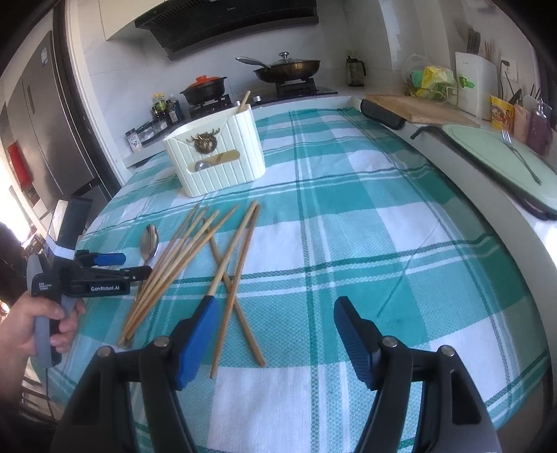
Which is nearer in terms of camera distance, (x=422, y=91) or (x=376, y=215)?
(x=376, y=215)

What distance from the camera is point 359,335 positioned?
80mm

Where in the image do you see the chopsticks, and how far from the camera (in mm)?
(181, 259), 260 mm

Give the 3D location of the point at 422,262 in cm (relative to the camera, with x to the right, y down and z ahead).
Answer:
(15.0, 2.2, 18.0)

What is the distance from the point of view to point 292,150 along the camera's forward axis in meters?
0.43

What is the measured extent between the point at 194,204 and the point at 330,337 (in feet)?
1.02

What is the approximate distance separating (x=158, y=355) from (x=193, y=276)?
17.9cm

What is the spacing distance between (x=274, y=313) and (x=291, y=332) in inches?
1.01

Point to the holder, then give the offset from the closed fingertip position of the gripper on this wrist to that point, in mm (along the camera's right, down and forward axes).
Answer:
(223, 160), offset (-89, -172, 208)

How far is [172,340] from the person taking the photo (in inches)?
2.93

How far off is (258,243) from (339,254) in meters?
0.10

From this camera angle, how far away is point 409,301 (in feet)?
0.52

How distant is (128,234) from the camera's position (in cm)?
35.1

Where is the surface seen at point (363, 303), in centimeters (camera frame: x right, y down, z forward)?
(7.7, 5.4, 17.0)

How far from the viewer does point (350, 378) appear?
0.417 ft

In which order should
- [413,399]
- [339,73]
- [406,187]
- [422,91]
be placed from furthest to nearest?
[339,73] → [422,91] → [406,187] → [413,399]

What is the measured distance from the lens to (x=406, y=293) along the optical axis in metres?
0.16

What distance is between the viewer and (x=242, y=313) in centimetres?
18.5

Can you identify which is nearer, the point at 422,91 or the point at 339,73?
the point at 422,91
